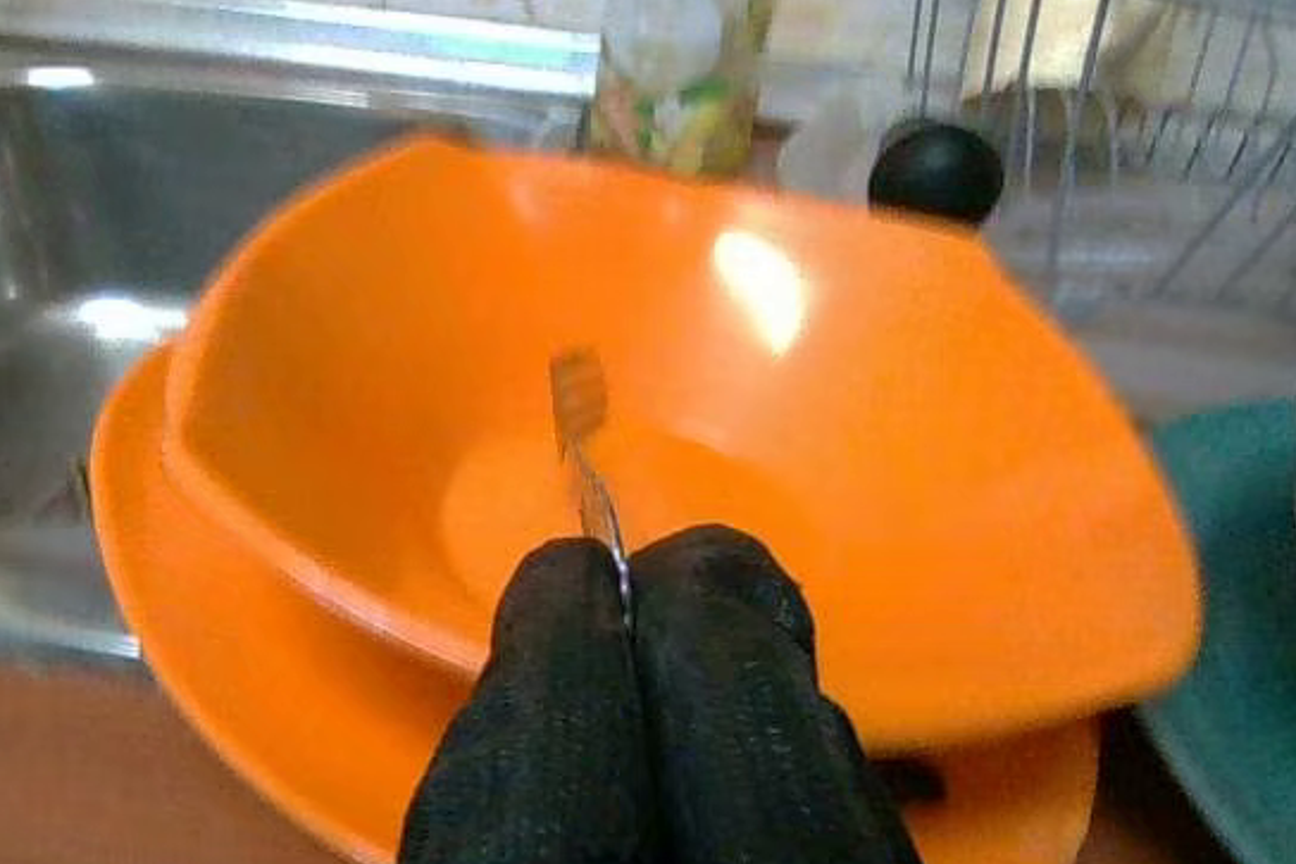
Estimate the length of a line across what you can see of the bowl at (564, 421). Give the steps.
True span ≈ 17.9 cm
Edge pixels: (176, 350), (1185, 537)
Span in the image = √((1185 - 176)² + (537 - 350)²) = 1026 px
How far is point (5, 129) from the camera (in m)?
0.532
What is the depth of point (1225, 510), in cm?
23.2
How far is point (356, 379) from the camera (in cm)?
21.8
